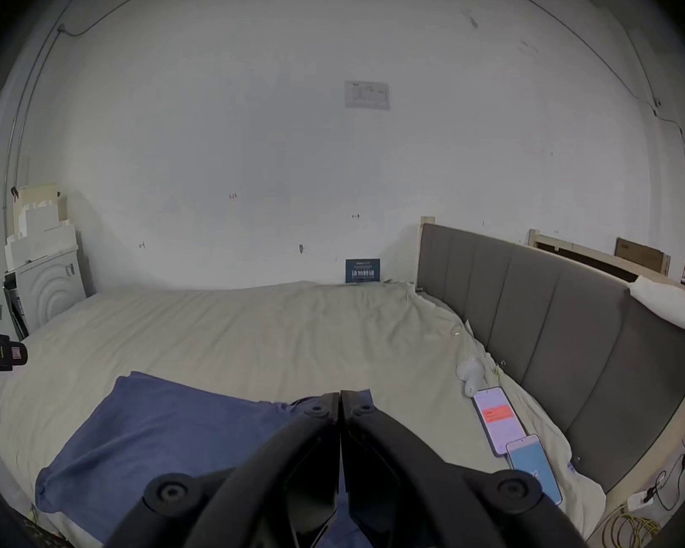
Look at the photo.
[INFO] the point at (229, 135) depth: 98.2 cm
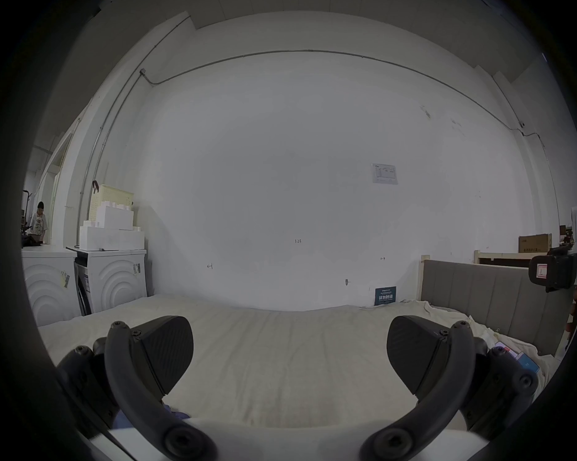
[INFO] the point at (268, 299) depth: 113.5 cm
